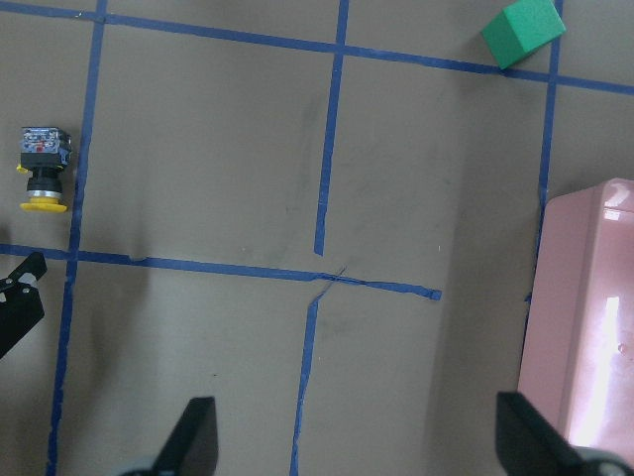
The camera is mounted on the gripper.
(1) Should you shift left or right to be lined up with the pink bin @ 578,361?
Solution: right
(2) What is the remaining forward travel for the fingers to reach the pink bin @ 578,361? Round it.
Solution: ~9 inches
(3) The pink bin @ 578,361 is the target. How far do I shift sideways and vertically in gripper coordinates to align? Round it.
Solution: 8 inches right; 3 inches down
